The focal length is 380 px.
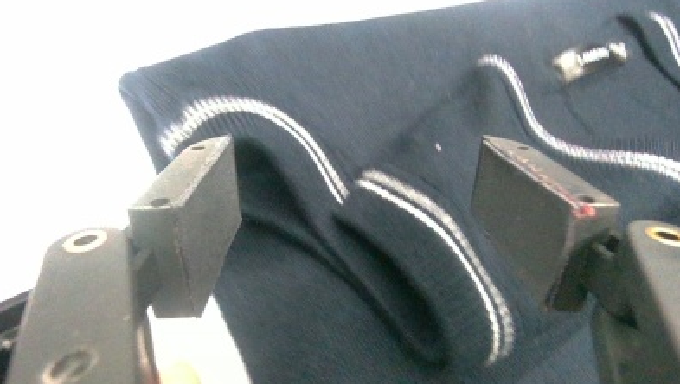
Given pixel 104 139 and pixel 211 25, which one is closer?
pixel 104 139

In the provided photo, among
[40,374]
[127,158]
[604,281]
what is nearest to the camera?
[40,374]

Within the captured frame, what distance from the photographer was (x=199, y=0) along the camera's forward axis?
0.752ft

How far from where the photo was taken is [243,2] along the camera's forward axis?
0.776 feet

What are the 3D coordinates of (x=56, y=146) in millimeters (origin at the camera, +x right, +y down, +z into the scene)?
(-121, -20, 158)

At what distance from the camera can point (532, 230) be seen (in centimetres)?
8.5

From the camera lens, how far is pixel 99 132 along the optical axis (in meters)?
0.166

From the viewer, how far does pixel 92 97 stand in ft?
0.574

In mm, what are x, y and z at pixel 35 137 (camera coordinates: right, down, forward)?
(-131, -23, 158)

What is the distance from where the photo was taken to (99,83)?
18.0 centimetres

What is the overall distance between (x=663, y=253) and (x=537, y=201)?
0.077 ft

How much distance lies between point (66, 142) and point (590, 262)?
192mm

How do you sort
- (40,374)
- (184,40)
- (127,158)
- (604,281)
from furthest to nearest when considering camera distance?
(184,40) > (127,158) > (604,281) > (40,374)

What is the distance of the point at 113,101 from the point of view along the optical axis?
176mm

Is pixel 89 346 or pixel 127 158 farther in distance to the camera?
pixel 127 158

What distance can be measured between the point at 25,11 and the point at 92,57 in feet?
0.166

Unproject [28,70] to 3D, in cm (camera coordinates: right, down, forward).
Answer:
(-14.9, -5.8, 17.6)

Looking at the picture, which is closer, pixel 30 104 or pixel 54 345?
pixel 54 345

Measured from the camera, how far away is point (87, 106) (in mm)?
172

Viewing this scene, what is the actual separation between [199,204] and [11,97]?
6.00 inches

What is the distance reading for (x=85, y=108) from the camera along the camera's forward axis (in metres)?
0.171

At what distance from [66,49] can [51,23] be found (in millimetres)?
23
